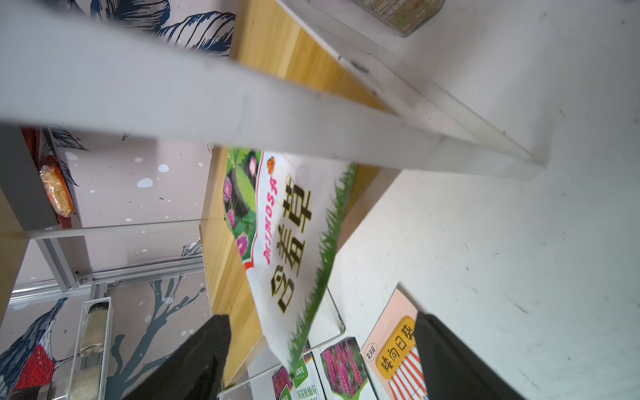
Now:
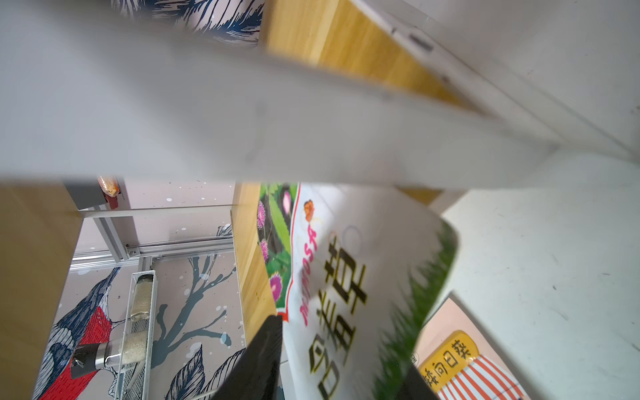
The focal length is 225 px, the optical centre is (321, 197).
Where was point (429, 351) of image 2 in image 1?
[385, 339]
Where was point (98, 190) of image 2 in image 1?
[50, 210]
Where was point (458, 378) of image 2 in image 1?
[408, 358]
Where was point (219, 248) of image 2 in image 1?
[184, 269]
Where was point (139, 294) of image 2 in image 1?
[91, 325]
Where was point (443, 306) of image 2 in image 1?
[393, 297]
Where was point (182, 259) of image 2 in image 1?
[142, 283]
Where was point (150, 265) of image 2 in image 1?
[105, 292]
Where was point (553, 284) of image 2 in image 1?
[466, 266]
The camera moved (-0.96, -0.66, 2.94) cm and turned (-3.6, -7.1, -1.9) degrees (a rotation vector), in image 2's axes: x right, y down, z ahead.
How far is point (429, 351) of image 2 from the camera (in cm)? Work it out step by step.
Match in image 1: (385, 339)
Lens distortion: small, but non-square pixels can throw off triangulation
Depth by eye ~ 23.1 cm
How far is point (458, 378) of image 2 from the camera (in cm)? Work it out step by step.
Match in image 1: (408, 358)
Lens distortion: small, but non-square pixels can throw off triangulation
Depth by eye ~ 20.5 cm
